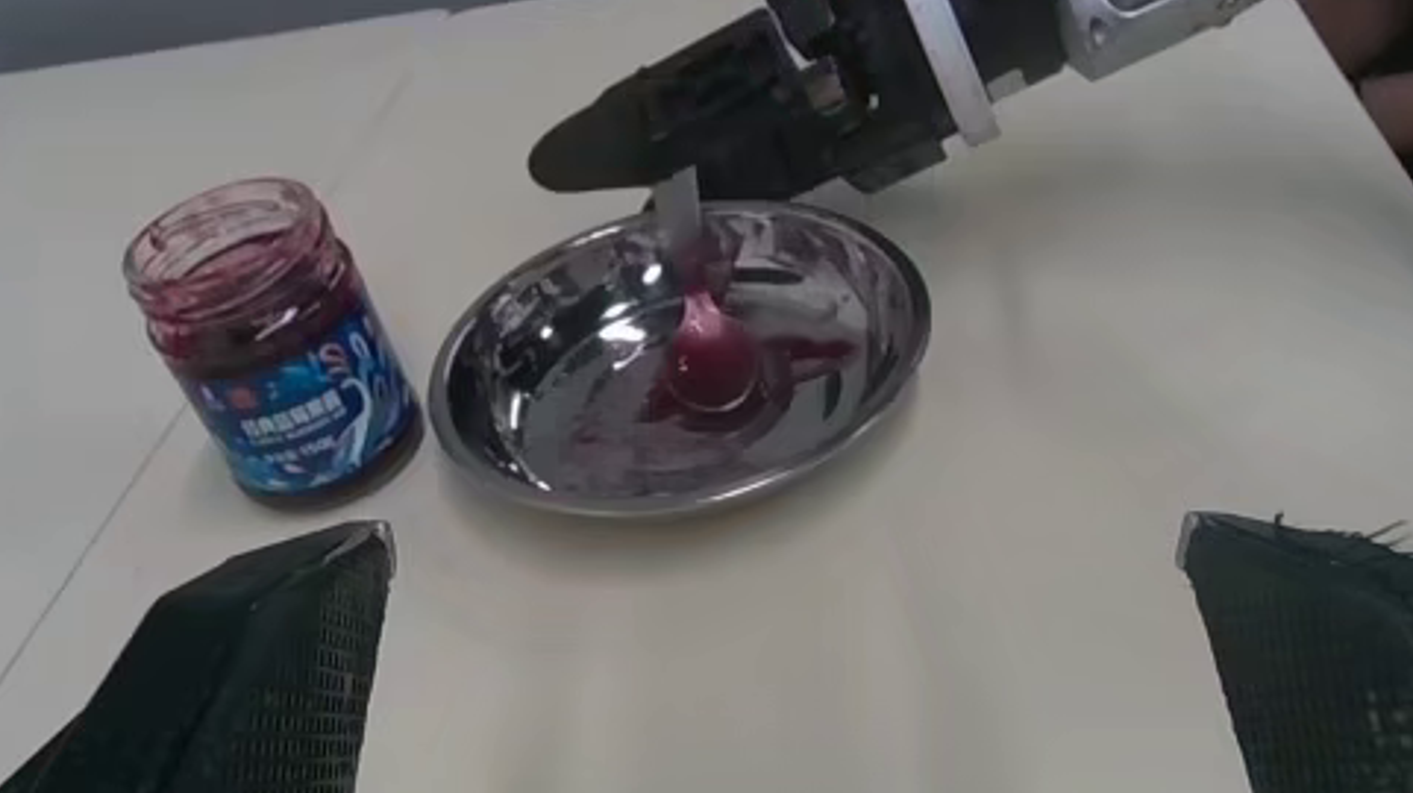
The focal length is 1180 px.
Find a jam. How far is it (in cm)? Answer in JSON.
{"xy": [248, 295], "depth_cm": 29.3}
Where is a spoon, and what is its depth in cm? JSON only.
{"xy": [712, 374], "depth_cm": 32.8}
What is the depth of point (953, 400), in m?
0.323
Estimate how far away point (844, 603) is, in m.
0.278
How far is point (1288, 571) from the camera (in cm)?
8.6
